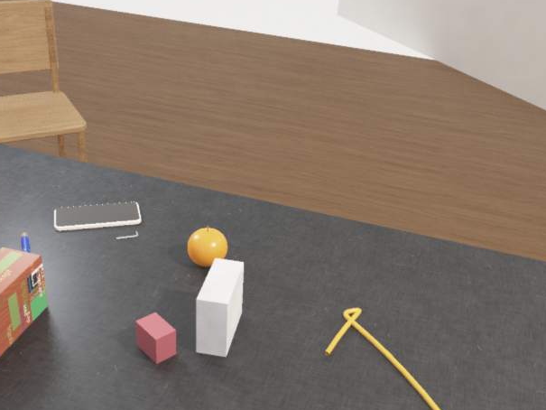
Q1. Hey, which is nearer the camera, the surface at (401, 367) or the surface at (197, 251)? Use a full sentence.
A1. Between the surface at (401, 367) and the surface at (197, 251), the one closer to the camera is the surface at (401, 367).

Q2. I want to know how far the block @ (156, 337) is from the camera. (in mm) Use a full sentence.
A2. Measured from the camera, the block @ (156, 337) is 913 millimeters away.

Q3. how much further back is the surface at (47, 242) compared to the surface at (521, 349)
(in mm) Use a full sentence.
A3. The distance from the camera to the surface at (47, 242) exceeds that to the surface at (521, 349) by 176 millimeters.

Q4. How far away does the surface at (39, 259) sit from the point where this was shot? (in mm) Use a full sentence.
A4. The surface at (39, 259) has a depth from the camera of 976 millimeters.

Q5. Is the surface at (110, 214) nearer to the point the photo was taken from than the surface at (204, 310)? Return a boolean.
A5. false

